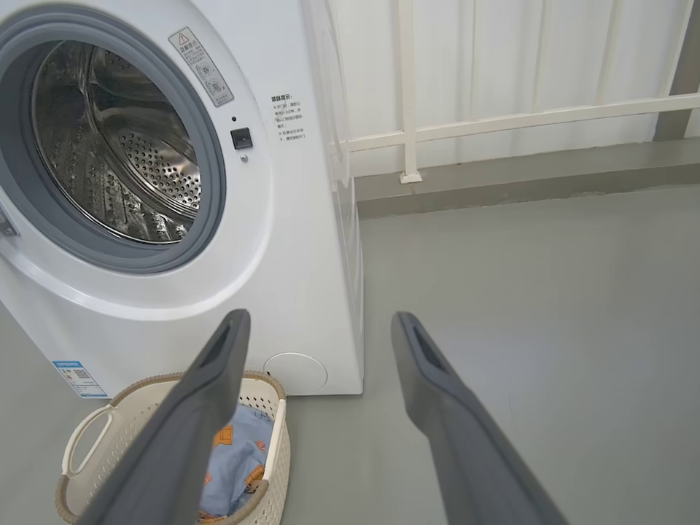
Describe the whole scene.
A white front-loading washing machine stands open and looks empty on a smooth grey floor. In front of it is a cream plastic basket holding some blue and orange fabric, and a white railing runs along the back. Two dark gripper fingers reach in from the bottom of the view.
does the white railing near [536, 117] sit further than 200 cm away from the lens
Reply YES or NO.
NO
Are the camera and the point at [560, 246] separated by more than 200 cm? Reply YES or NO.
NO
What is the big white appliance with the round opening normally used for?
It is normally used for washing clothes.
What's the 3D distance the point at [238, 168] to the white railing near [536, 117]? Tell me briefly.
The distance separating the point at [238, 168] and the white railing near [536, 117] is roughly 102.1 cm.
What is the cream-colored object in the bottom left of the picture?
It is a plastic laundry basket with some fabric inside.
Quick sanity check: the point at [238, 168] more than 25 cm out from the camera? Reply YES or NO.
YES
